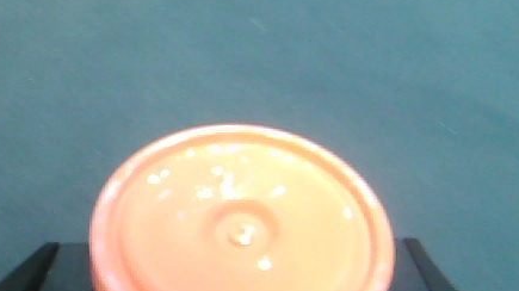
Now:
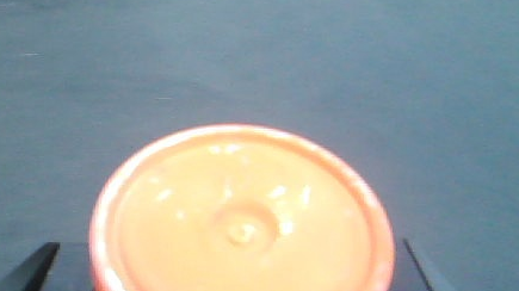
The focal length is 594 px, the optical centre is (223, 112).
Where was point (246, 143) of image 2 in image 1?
moved
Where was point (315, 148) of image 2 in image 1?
moved
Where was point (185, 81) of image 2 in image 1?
[472, 102]
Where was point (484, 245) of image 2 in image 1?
out of view
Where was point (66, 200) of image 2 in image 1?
hidden
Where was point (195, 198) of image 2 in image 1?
moved
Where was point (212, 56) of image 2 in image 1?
[511, 67]
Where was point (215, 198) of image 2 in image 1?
moved
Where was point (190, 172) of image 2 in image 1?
moved
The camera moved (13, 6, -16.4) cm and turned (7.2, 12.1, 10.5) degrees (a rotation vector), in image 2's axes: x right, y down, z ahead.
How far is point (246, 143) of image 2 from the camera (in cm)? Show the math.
In image 1: it moved, so can't triangulate
Depth ≈ 11.1 cm
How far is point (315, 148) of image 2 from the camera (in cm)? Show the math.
In image 1: it moved, so can't triangulate
Depth ≈ 11.1 cm
